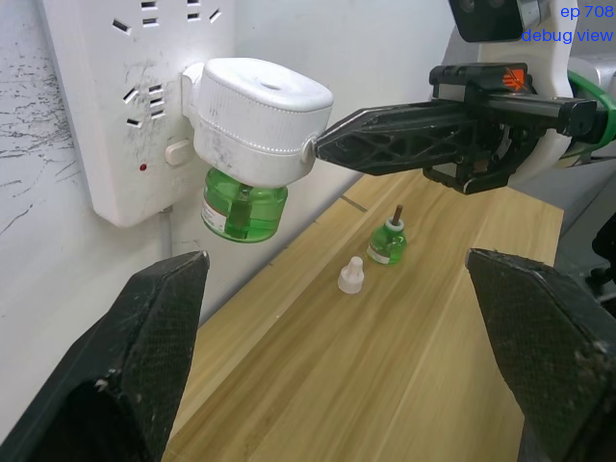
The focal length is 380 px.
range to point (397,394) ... 33.9 cm
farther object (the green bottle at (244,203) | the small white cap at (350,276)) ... the small white cap
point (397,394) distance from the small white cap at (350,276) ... 12.4 cm
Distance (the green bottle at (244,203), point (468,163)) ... 10.6 cm
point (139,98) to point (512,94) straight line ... 16.1 cm
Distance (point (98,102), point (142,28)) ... 3.4 cm
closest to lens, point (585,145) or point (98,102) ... point (98,102)
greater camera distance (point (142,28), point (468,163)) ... point (468,163)
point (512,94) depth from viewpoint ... 16.1 cm
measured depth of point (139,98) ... 16.6 cm
